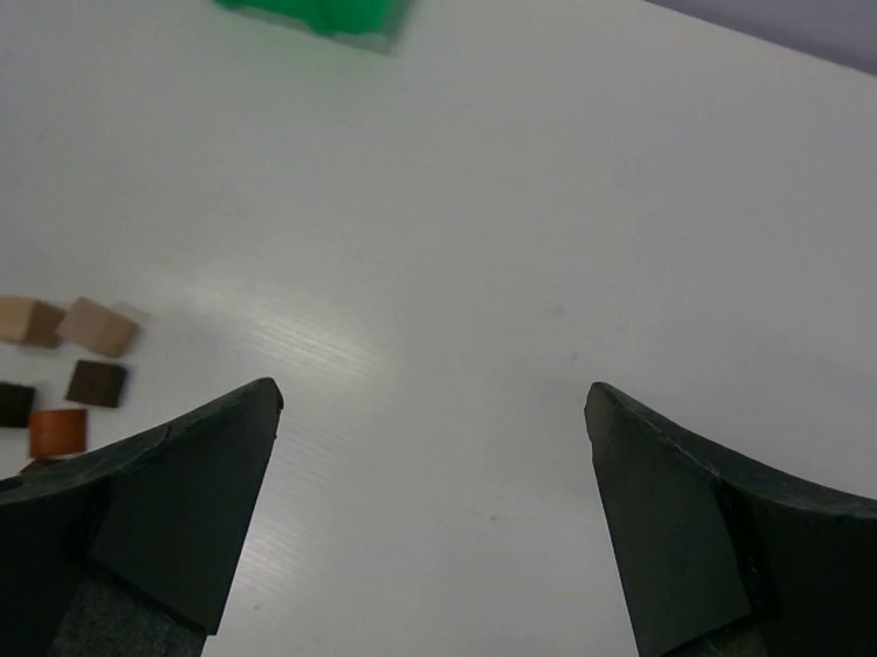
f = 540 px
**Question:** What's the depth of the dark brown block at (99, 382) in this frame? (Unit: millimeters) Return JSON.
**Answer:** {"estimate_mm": 367}

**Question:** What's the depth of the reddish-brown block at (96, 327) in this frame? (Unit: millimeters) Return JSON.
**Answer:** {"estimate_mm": 368}

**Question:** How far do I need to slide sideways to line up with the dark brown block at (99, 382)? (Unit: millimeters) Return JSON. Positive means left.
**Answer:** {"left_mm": 237}

